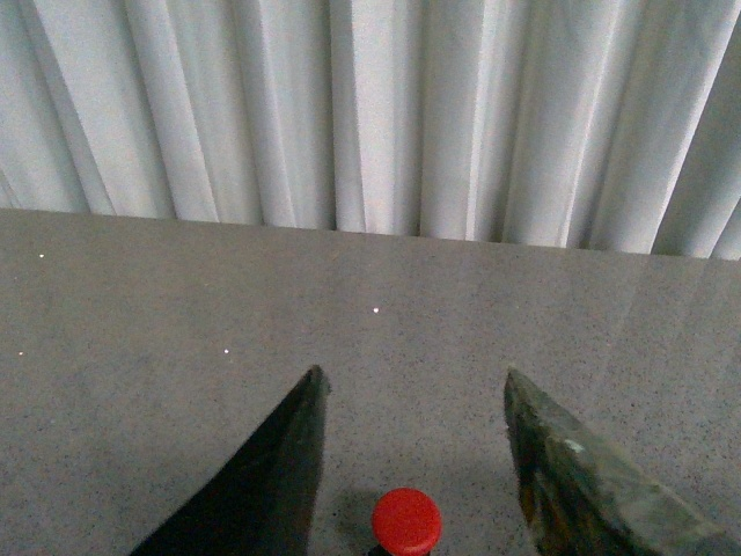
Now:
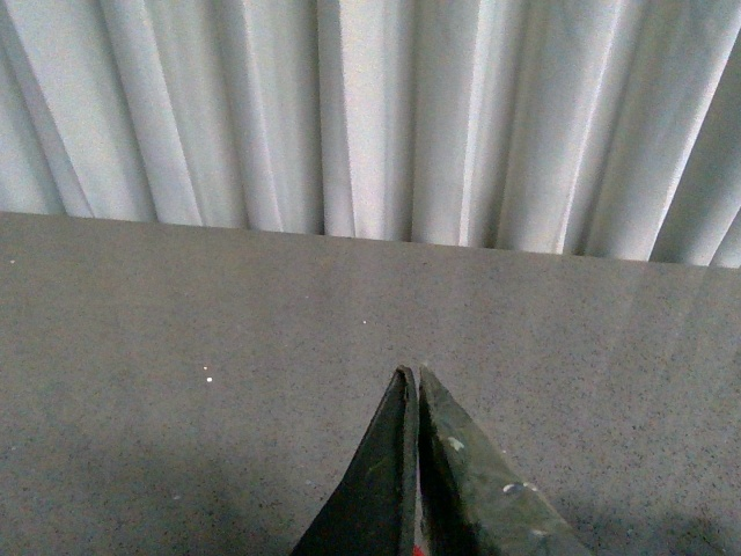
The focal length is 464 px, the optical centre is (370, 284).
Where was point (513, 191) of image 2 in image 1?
[518, 187]
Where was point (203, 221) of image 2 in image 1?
[220, 218]
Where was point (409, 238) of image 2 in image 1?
[417, 232]
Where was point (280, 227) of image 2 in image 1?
[294, 223]
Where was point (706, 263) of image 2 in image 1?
[707, 255]
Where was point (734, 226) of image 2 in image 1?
[733, 219]
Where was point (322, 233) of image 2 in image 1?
[334, 228]
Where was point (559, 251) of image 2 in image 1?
[563, 245]
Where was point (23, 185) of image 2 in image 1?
[49, 184]
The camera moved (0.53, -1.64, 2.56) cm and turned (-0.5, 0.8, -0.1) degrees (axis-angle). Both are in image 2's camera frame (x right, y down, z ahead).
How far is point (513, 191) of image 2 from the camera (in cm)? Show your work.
Same point in image 1: (518, 187)
Lens distortion: small
Corrected for the turn = (518, 187) rotated by (0.5, -0.8, 0.1) degrees = (511, 183)
Parallax in y = 183 - 191 = -8 px, too small to triangulate
Depth ≈ 61.9 cm
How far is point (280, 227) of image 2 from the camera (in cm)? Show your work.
Same point in image 1: (294, 223)
Lens distortion: small
Corrected for the turn = (294, 223) rotated by (0.5, -0.8, 0.1) degrees = (287, 219)
Parallax in y = 219 - 227 = -8 px, too small to triangulate
Depth ≈ 68.7 cm
